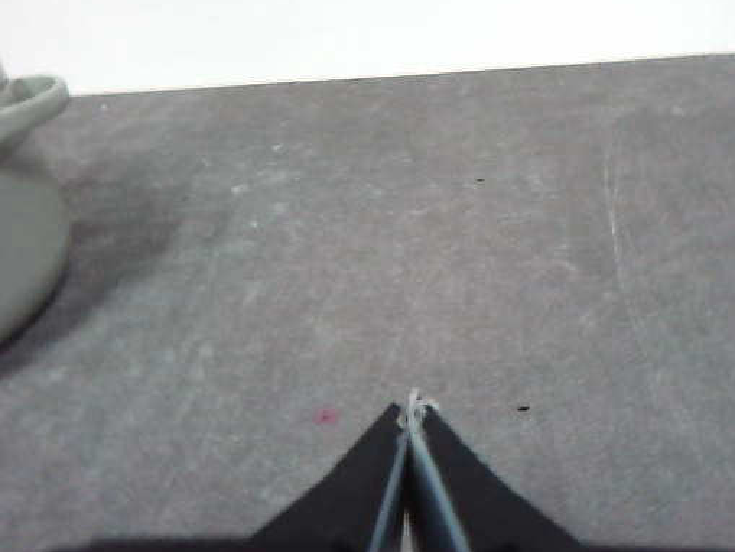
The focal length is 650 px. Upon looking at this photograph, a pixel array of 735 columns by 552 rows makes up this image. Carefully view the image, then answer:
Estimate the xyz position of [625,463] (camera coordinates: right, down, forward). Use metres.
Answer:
(0.103, 0.075, 0.252)

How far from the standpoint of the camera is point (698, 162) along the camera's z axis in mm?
469

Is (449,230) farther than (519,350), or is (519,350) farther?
(449,230)

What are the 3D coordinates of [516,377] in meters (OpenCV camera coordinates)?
(0.070, 0.048, 0.300)

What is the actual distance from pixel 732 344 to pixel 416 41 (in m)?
0.50

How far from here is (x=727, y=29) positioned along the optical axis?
67.0cm

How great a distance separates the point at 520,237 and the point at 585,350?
0.373 ft

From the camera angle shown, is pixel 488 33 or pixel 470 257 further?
pixel 488 33

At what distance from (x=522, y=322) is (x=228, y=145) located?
35.6 cm

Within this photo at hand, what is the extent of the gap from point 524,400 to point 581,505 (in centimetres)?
5.7

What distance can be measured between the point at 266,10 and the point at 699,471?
2.017 ft

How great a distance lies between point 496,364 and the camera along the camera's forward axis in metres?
0.31

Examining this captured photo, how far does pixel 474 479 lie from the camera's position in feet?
0.31

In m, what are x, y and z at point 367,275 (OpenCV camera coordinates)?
(0.000, 0.000, 0.389)

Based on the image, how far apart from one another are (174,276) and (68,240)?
2.47 inches

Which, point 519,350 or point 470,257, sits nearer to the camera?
point 519,350

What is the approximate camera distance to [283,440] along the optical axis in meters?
0.28

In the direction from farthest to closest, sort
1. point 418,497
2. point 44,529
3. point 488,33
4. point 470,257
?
1. point 488,33
2. point 470,257
3. point 44,529
4. point 418,497

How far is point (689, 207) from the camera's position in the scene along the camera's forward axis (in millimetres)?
414

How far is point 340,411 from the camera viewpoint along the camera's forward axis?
296mm

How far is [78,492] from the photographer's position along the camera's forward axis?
0.28 m

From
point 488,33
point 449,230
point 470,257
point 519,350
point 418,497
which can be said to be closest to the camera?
point 418,497

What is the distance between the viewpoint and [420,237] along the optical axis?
1.374ft
